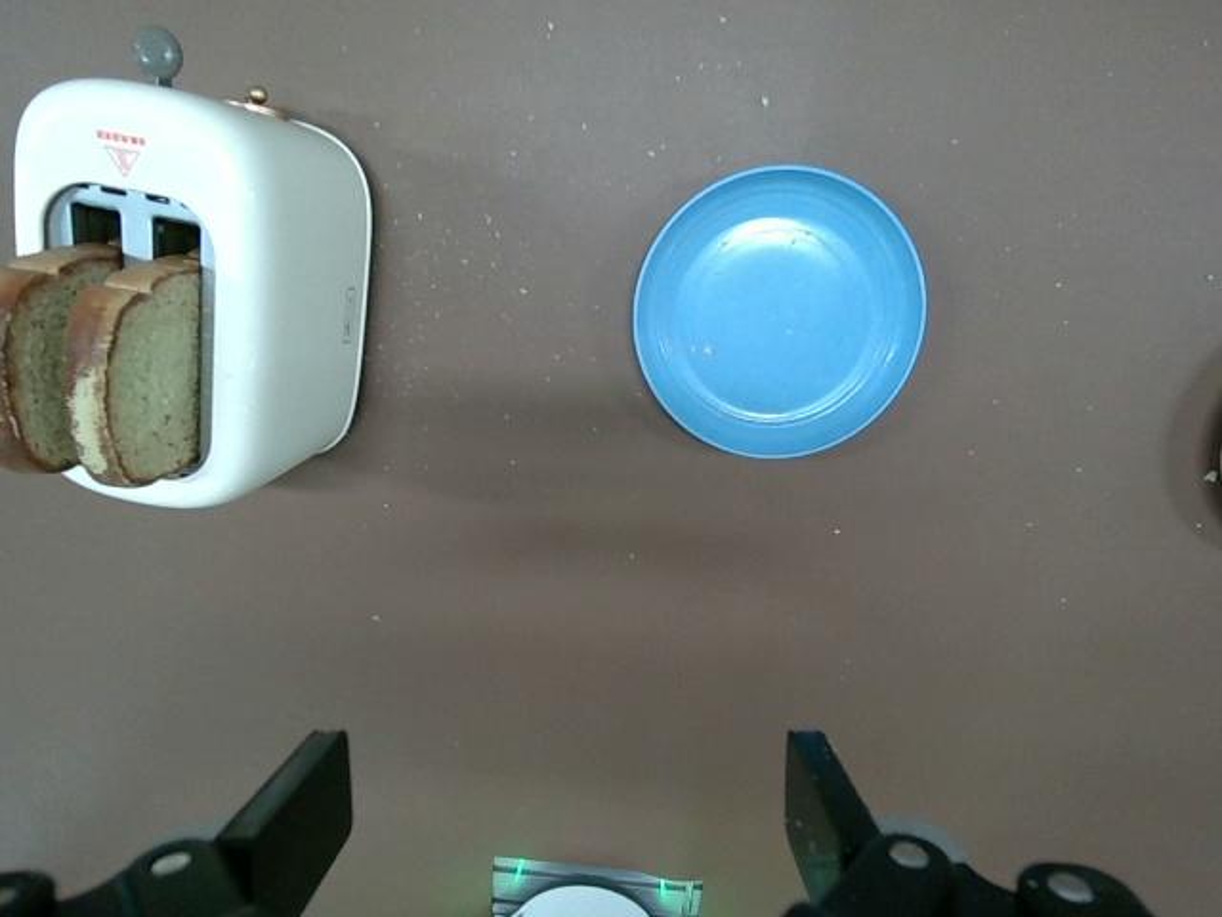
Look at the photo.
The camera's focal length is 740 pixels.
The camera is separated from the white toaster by 36.0 cm.
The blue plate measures 19.7 cm across.
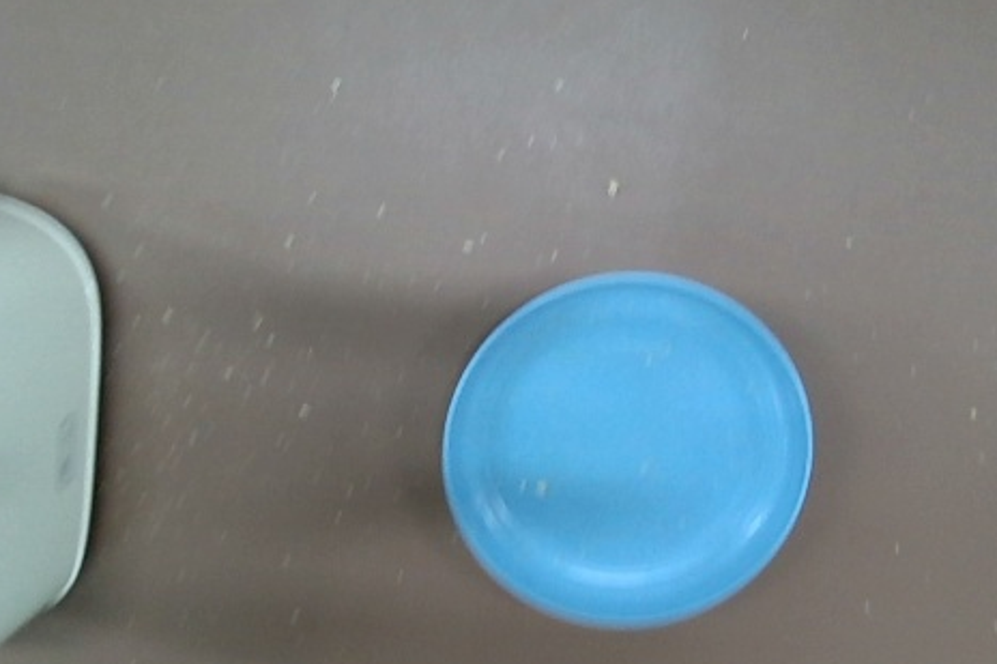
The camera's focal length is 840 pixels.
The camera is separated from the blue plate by 46.2 cm.
